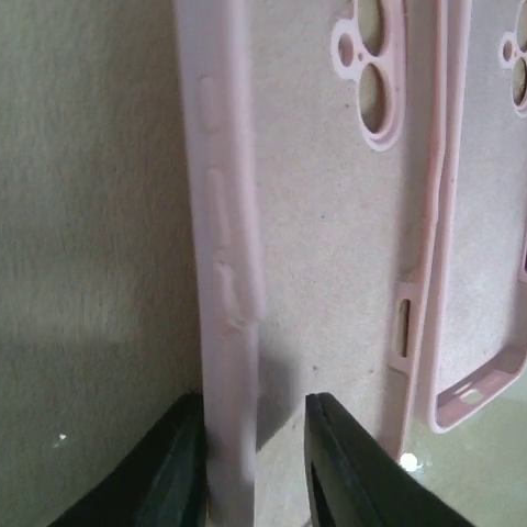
Test item: indicate whether the pink case at 505,147 is located left or right of the gripper. Tell me briefly.

Easy: right.

camera view, up or down, to get the fingers pointed at the pink case at 505,147
Tell me briefly.

Should be up.

How far should I advance the hand so its fingertips are level with the pink case at 505,147? Use centimeters. Tell me briefly.

Looks like 8.1 centimeters.

